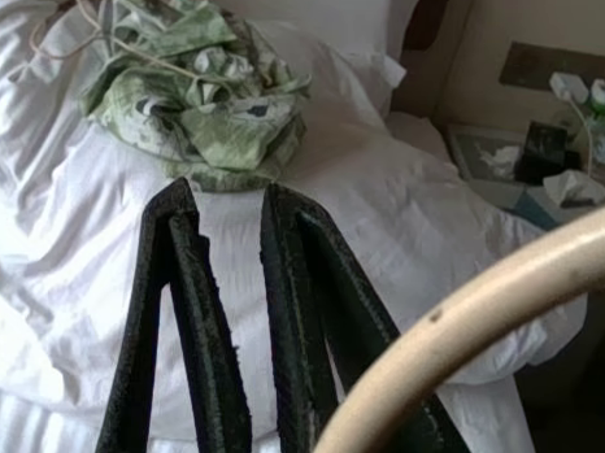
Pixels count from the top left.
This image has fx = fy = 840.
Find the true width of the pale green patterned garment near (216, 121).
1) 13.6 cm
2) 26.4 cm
2)
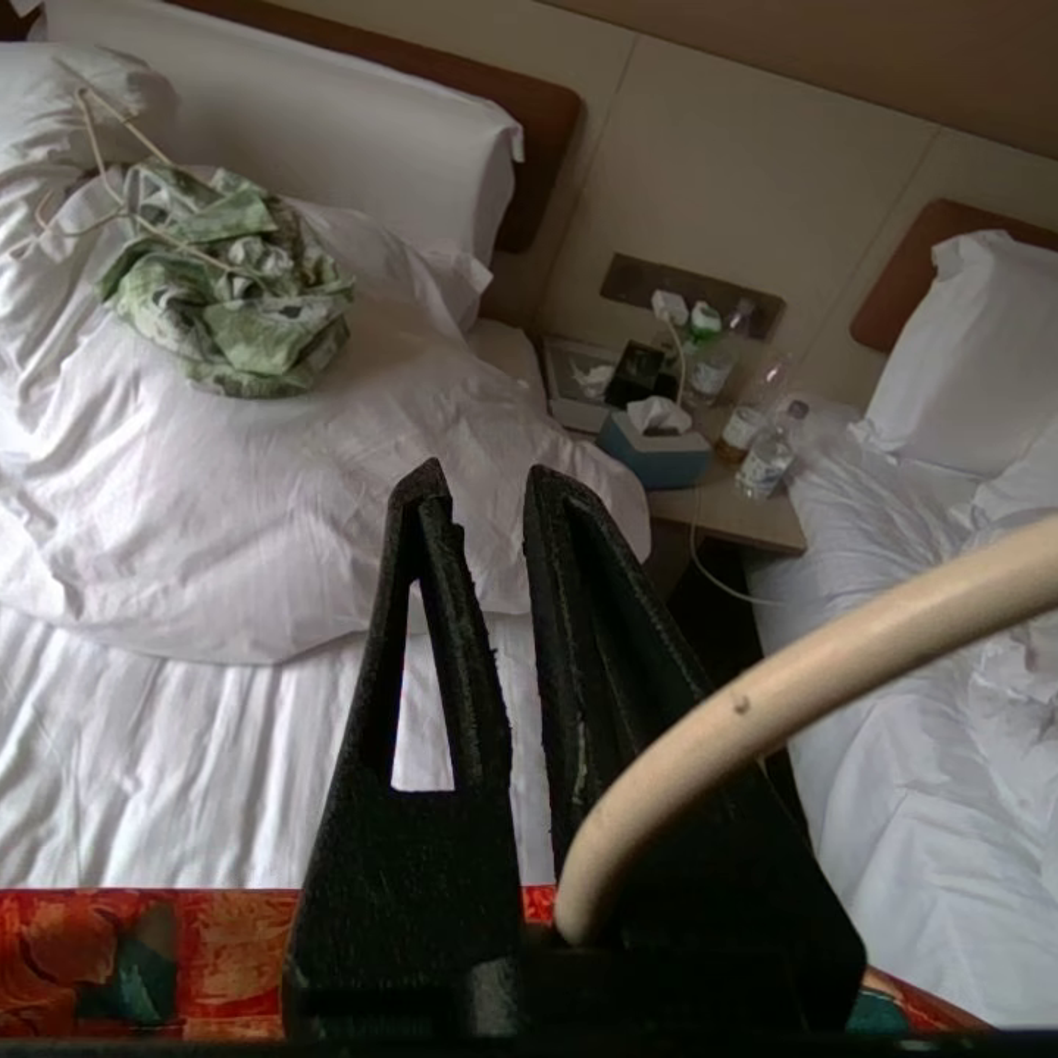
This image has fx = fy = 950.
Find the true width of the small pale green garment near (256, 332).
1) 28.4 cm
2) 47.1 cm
1)
